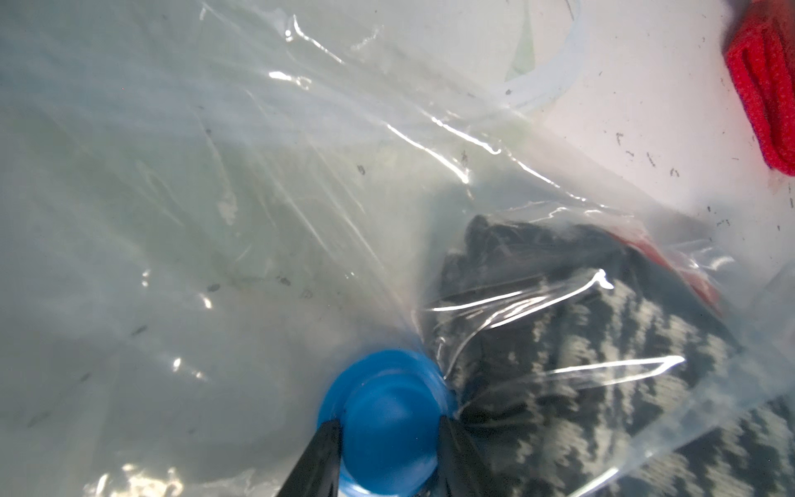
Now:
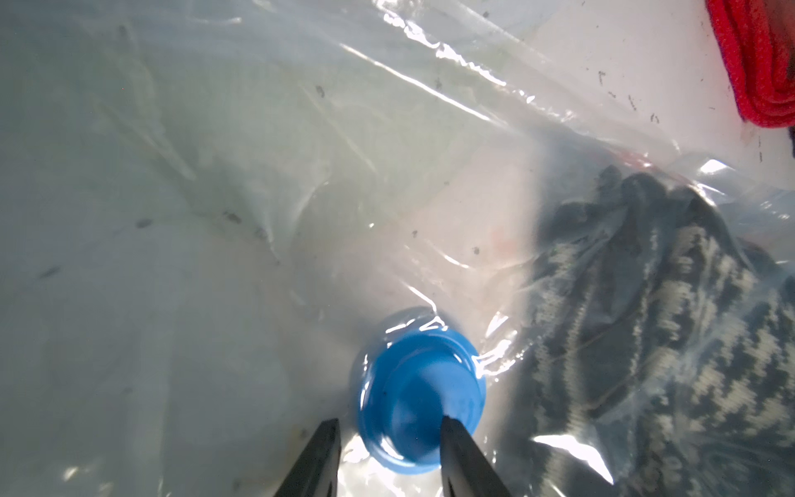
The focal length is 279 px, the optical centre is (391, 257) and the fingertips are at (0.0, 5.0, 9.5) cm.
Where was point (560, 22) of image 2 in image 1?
[578, 92]
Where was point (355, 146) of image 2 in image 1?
[389, 215]
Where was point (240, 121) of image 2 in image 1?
[294, 199]
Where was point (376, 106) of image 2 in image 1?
[408, 179]
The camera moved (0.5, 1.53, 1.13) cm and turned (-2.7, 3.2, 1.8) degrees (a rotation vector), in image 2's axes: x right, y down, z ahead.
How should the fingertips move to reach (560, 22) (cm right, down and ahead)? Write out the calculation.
Same point in image 1: (578, 92)
Lens distortion: small
Without the rotation = (578, 92) rotated by (2.7, -3.2, -1.8) degrees = (556, 74)
Disparity in y = 74 - 22 = 52 px
Pixels from centre = 74 - 257 = -183 px
Depth = (focal length · move down - pixels from centre · move ahead) / disparity = (279 · 1.53 - (-183) · 1.13) / 52 = (426.87 - (-206.79)) / 52 = 633.66 / 52 = 12.2 cm
Right of the camera ≈ 7.4 cm
Down from the camera ≈ -9.7 cm
Offset = (right, down, depth) - fingertips = (7.4, -9.7, 12.2) - (0.0, 5.0, 9.5) = (7.4, -14.7, 2.7) cm
Would the fingertips close on that exact spot? no
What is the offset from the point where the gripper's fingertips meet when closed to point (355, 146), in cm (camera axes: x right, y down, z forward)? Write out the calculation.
Same point in image 1: (389, 215)
Lens distortion: small
Without the rotation = (389, 215) rotated by (2.7, -3.2, -1.8) degrees = (372, 202)
Disparity in y = 202 - 146 = 56 px
Pixels from centre = 202 - 257 = -55 px
Depth = (focal length · move down - pixels from centre · move ahead) / disparity = (279 · 1.53 - (-55) · 1.13) / 56 = (426.87 - (-62.15)) / 56 = 489.02 / 56 = 8.7 cm
Right of the camera ≈ -1.1 cm
Down from the camera ≈ -3.3 cm
Offset = (right, down, depth) - fingertips = (-1.1, -3.3, 8.7) - (0.0, 5.0, 9.5) = (-1.1, -8.3, -0.8) cm
Would the fingertips close on that exact spot? no
